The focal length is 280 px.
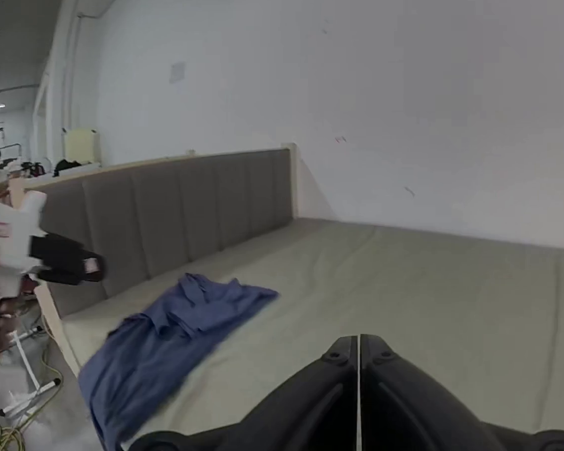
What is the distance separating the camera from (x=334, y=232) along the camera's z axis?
1.163 meters

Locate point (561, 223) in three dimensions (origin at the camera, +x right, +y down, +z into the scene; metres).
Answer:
(1.055, -0.007, 0.710)

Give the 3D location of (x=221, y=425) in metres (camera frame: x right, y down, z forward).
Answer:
(-0.108, 0.290, 0.354)

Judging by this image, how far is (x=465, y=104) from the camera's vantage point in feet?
2.816

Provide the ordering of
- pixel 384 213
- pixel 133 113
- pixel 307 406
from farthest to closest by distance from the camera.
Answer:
pixel 133 113 → pixel 384 213 → pixel 307 406

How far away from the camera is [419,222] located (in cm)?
110.2

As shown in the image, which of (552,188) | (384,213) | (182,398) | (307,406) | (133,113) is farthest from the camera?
(133,113)

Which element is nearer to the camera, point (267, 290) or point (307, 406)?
point (307, 406)

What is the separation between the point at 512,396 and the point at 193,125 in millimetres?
2111

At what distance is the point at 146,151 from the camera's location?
238.2cm

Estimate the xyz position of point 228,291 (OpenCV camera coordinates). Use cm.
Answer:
(-14.4, 17.1, 73.4)

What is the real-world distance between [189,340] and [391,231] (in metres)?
0.884

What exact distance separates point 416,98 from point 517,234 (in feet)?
2.305

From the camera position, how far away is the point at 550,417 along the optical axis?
0.211m

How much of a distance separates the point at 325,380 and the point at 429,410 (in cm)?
3.3

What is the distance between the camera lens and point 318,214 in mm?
1423

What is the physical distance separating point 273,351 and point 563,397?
1.721 ft

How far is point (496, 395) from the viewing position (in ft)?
0.964

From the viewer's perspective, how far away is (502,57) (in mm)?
707

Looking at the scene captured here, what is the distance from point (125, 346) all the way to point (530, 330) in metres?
0.849

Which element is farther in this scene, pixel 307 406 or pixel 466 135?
pixel 466 135

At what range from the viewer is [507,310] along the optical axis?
1.570 feet

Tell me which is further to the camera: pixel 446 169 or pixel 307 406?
pixel 446 169
